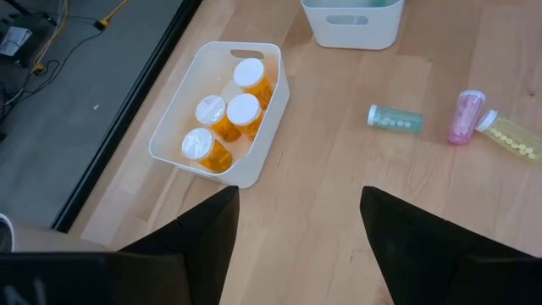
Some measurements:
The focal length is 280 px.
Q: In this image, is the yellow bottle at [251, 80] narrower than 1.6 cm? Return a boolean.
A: false
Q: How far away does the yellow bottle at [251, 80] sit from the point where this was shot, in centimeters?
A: 37.8
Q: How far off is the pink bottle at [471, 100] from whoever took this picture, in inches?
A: 12.7
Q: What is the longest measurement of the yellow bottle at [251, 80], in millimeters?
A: 63
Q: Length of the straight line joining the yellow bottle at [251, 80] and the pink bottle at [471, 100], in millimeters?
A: 275
